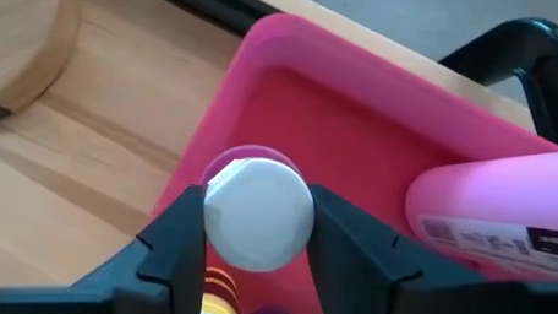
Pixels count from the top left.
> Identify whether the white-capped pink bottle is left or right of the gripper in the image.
right
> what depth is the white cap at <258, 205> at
9.4 centimetres
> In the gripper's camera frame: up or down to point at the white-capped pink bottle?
down
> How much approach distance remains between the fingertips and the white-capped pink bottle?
2.9 centimetres
